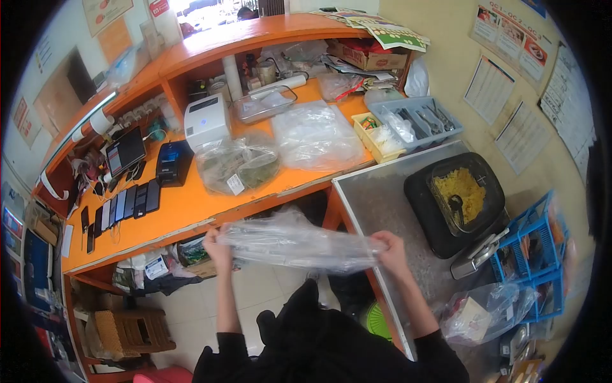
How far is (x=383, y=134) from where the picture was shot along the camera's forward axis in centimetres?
67.5

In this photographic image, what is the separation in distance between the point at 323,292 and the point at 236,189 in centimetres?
90.5

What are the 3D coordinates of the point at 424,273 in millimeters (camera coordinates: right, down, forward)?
(374, 255, 478)

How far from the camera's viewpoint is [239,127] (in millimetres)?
806

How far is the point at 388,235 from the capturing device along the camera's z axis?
38.9 cm

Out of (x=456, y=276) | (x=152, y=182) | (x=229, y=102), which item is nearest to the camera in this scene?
(x=456, y=276)

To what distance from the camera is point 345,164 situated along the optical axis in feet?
2.249

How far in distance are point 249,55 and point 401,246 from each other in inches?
42.17

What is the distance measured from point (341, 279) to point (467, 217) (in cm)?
81.6

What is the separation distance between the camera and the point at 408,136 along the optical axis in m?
0.714

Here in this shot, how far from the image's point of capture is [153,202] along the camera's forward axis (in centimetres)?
62.9

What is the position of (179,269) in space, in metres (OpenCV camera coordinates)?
(-0.757, 0.490, 0.981)

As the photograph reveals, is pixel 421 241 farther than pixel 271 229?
Yes

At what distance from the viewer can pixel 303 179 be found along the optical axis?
2.218 feet

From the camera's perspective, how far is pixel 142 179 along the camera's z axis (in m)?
0.671

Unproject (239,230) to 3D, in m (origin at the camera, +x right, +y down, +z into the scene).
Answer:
(-0.142, 0.092, 0.429)

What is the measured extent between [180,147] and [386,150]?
0.773 metres

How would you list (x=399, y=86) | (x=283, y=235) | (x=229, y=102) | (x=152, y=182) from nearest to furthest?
(x=283, y=235)
(x=152, y=182)
(x=229, y=102)
(x=399, y=86)

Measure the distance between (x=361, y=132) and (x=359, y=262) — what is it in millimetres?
525

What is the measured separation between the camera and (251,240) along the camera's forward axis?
40.7 centimetres

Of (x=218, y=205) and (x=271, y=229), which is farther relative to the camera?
(x=218, y=205)

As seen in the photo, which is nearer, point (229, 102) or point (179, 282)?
point (229, 102)

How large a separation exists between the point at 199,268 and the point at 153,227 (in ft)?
1.672
